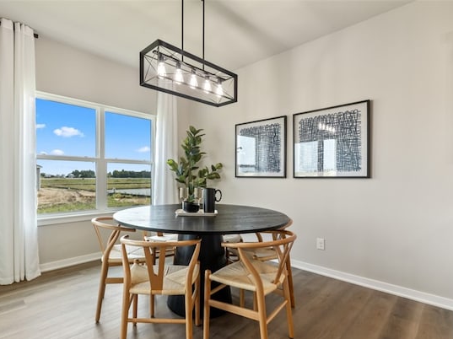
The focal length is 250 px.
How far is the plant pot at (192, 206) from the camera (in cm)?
216.6
